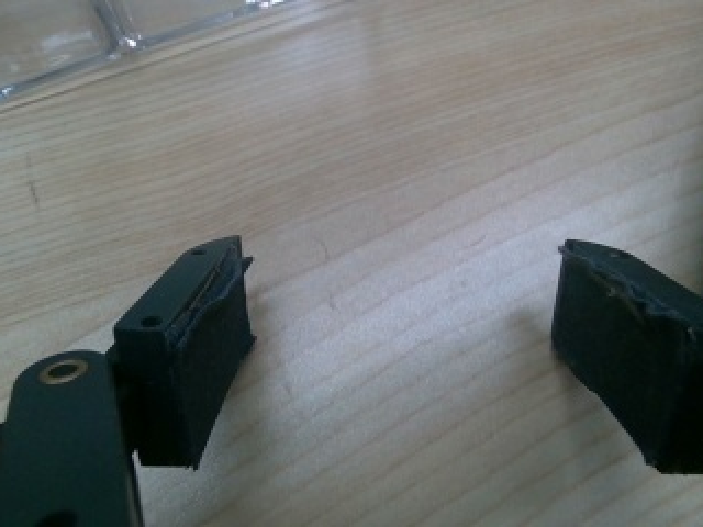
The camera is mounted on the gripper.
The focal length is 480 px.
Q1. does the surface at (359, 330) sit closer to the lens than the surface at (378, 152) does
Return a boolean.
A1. True

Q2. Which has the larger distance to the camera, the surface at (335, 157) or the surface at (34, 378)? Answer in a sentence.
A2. Comparing the surface at (335, 157) with the surface at (34, 378), the object at greater depth is the surface at (335, 157).

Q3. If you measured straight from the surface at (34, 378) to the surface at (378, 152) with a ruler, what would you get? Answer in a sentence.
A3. The segment joining the surface at (34, 378) and the surface at (378, 152) has a length of 3.6 in.

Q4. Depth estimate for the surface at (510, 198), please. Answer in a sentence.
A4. From where the picture was taken, the surface at (510, 198) is about 4.7 in away.

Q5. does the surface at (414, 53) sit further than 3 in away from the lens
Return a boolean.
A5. True

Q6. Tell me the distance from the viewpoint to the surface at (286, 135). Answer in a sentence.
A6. The camera is separated from the surface at (286, 135) by 5.1 in.

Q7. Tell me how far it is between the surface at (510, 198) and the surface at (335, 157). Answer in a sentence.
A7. A straight line from the surface at (510, 198) to the surface at (335, 157) would be 1.8 in long.

